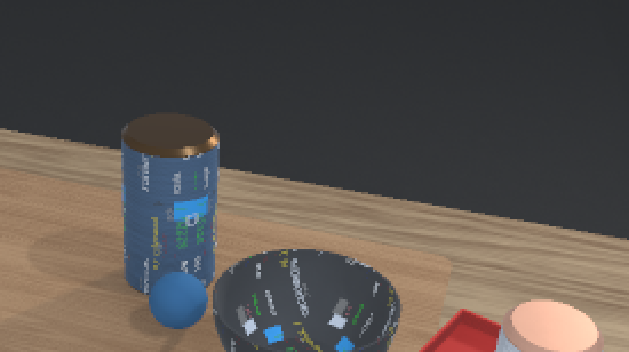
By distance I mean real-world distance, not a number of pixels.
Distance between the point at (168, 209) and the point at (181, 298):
62 mm
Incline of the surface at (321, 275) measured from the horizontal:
76°
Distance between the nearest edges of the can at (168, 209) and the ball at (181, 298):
7 mm
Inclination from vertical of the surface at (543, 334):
89°
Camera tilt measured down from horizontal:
27°
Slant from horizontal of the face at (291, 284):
69°
